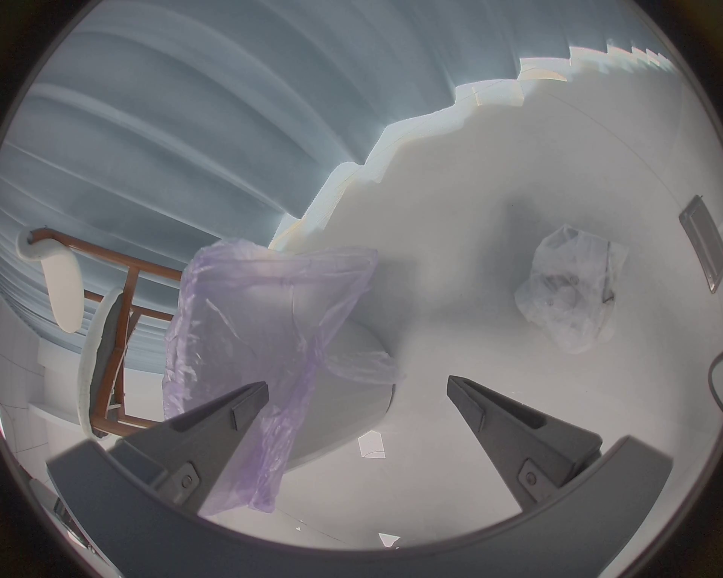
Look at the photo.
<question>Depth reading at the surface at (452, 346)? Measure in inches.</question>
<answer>About 8.8 in.</answer>
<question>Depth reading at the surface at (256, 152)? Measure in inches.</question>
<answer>About 13.6 in.</answer>
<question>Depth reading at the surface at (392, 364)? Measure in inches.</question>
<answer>About 10.2 in.</answer>
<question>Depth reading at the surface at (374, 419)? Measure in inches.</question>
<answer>About 8.5 in.</answer>
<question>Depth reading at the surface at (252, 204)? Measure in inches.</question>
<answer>About 19.7 in.</answer>
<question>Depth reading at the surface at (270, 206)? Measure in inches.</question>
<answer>About 21.4 in.</answer>
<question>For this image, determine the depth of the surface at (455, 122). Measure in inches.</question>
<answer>About 12.1 in.</answer>
